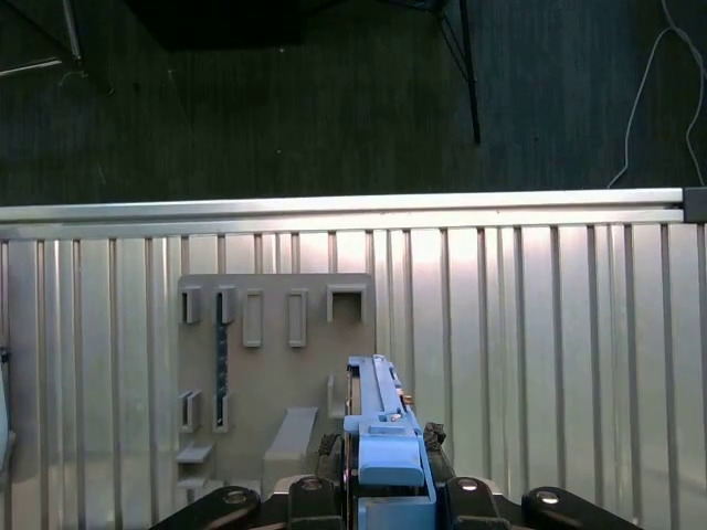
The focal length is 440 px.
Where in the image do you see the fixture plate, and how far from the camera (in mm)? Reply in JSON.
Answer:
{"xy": [276, 331], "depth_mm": 456}

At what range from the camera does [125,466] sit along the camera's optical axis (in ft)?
1.525

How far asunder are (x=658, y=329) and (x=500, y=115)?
0.985 metres

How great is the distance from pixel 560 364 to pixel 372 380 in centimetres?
33.8

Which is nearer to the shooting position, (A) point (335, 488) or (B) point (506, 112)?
(A) point (335, 488)

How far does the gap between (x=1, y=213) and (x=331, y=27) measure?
3.614 feet

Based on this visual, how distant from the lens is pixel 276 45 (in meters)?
1.291

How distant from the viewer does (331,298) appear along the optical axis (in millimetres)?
424

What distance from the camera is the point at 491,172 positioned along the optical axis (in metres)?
1.290

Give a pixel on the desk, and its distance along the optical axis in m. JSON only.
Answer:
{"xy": [554, 331], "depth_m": 0.466}

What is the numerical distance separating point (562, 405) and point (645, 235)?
204 mm

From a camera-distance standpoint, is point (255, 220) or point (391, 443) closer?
point (391, 443)

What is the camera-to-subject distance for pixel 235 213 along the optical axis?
468 mm

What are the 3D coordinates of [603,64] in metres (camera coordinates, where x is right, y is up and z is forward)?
(0.752, 0.618, 1.299)

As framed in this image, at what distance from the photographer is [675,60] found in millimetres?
1303

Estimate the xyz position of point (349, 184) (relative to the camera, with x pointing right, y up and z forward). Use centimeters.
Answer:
(-1.2, 25.0, 128.5)

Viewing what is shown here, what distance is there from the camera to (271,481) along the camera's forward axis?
1.049ft

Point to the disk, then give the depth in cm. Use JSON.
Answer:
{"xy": [381, 430], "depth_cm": 13.9}

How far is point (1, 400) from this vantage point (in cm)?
43.2

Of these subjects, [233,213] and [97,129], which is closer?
[233,213]
